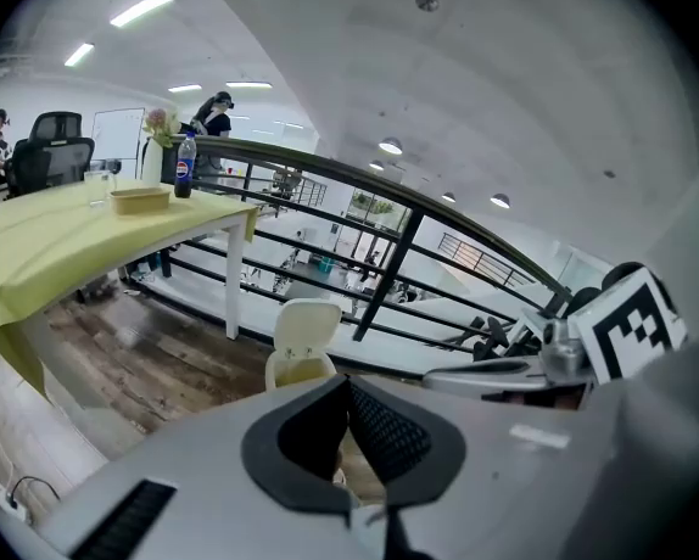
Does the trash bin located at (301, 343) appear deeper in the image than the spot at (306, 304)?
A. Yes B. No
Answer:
A
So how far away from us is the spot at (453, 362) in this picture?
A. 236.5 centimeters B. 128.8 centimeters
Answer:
B
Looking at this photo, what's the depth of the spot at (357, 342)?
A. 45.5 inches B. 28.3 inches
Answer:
A
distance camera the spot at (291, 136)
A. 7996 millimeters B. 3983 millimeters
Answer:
B
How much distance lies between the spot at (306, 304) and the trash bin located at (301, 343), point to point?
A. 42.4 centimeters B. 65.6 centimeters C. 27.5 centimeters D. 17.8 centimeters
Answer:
D
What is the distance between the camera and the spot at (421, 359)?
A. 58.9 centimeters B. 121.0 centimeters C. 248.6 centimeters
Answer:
B
